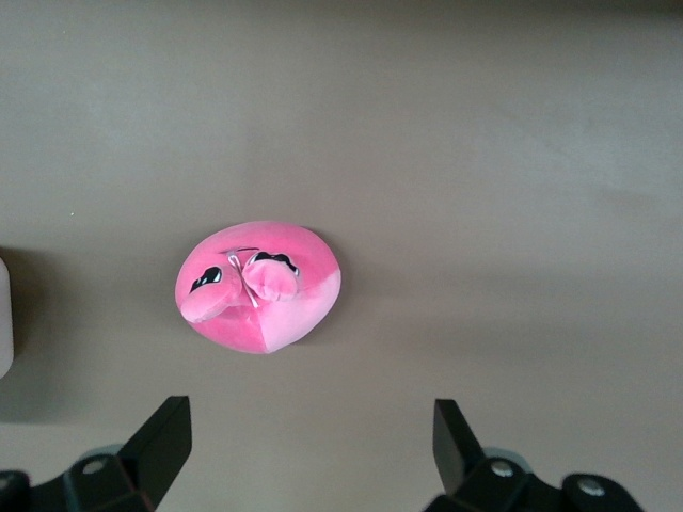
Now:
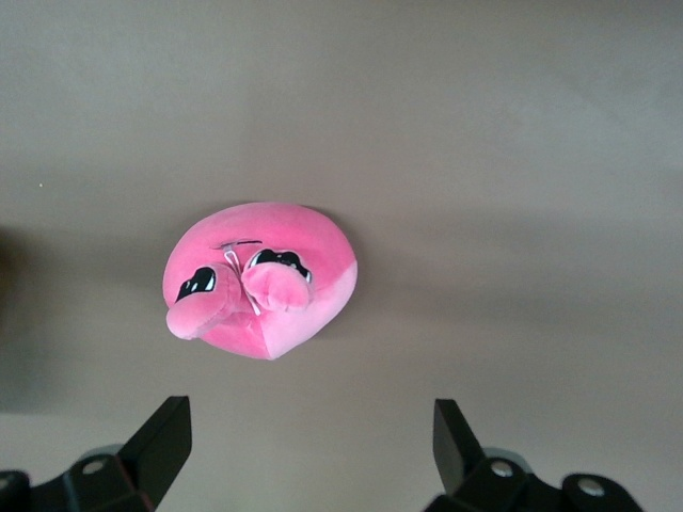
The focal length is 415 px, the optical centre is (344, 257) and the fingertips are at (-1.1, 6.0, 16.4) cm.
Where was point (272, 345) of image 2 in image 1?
[268, 336]
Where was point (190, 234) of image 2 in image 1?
[199, 246]
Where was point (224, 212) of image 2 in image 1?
[228, 229]
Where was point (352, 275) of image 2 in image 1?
[336, 280]
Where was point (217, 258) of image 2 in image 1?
[222, 260]
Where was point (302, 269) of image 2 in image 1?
[291, 266]
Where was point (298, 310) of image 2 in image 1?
[288, 298]
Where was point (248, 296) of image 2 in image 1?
[247, 291]
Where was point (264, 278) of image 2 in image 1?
[260, 272]
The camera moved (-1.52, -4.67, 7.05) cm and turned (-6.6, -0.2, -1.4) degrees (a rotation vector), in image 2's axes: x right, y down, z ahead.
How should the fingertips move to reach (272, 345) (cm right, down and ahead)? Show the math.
Same point in image 1: (268, 336)
Lens distortion: small
Corrected for the turn = (268, 336) rotated by (6.6, 0.2, 1.4) degrees = (269, 285)
Shift in y = 285 - 345 = -60 px
Pixels from centre = 285 - 257 = 28 px
Depth = (focal length * move down - pixels from centre * move ahead) / shift = (415 * (-4.67) - 28 * 7.05) / (-60) = (-1938.05 - 197.4) / (-60) = -2135.45 / (-60) = 35.6 cm
Right of the camera = (x - centre x) * depth / focal length = (272 - 344) * 35.6 / 415 = -6.2 cm
Down from the camera = (y - centre y) * depth / focal length = (345 - 257) * 35.6 / 415 = 7.5 cm
Offset = (right, down, depth) - fingertips = (-6.2, 7.5, 35.6) - (-1.1, 6.0, 16.4) = (-5.1, 1.5, 19.2) cm
Is that point where the fingertips would close? no
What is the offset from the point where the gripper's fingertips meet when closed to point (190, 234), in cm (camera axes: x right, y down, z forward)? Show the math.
Same point in image 1: (199, 246)
Lens distortion: small
Corrected for the turn = (199, 246) rotated by (6.6, 0.2, 1.4) degrees = (200, 194)
Shift in y = 194 - 234 = -40 px
Pixels from centre = 194 - 257 = -63 px
Depth = (focal length * move down - pixels from centre * move ahead) / shift = (415 * (-4.67) - (-63) * 7.05) / (-40) = (-1938.05 - (-444.15)) / (-40) = -1493.9 / (-40) = 37.3 cm
Right of the camera = (x - centre x) * depth / focal length = (190 - 344) * 37.3 / 415 = -13.8 cm
Down from the camera = (y - centre y) * depth / focal length = (234 - 257) * 37.3 / 415 = -2.1 cm
Offset = (right, down, depth) - fingertips = (-13.8, -2.1, 37.3) - (-1.1, 6.0, 16.4) = (-12.7, -8.1, 20.9) cm
Is that point where the fingertips would close? no
